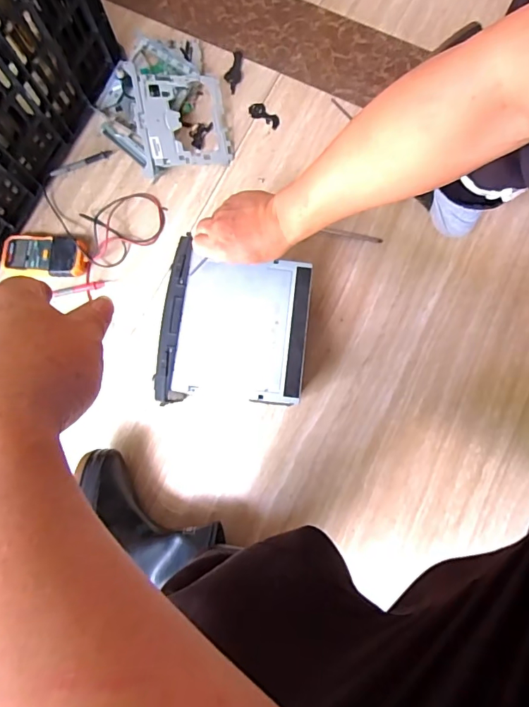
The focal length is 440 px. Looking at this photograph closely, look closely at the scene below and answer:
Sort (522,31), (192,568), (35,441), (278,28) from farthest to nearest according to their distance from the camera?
(278,28)
(192,568)
(522,31)
(35,441)

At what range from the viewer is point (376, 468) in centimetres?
62.5

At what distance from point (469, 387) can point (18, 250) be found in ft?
2.316

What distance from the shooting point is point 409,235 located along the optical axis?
0.668 meters

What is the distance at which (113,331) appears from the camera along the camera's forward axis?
26.66 inches

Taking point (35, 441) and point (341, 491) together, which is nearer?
point (35, 441)

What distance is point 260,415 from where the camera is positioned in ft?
2.124

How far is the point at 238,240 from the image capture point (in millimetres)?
478

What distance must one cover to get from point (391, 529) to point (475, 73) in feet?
1.777

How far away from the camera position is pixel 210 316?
545 mm

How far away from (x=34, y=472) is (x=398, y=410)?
56.3cm

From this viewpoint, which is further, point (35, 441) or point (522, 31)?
point (522, 31)

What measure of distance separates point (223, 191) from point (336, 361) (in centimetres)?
32.7

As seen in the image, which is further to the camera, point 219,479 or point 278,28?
point 278,28

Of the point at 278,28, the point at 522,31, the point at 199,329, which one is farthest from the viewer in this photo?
the point at 278,28

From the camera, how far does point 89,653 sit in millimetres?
116

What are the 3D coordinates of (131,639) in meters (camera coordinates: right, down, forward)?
(-0.035, 0.075, 0.122)

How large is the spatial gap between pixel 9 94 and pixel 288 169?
40.3 cm

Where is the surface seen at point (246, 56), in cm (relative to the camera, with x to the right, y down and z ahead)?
(-3.1, -51.7, 73.4)

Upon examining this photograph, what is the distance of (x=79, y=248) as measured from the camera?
66.7cm

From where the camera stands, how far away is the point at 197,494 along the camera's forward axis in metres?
0.632

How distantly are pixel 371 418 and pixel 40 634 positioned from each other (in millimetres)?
562

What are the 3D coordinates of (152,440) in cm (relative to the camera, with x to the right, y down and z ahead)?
(-16.1, 12.4, 64.9)
